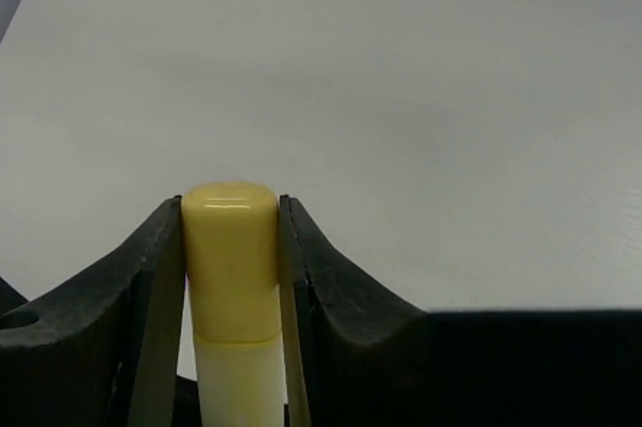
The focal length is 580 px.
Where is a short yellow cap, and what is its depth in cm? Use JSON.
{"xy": [229, 216], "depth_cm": 13.6}
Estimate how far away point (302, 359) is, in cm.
7.4
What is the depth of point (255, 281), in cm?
14.3
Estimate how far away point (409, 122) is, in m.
0.32
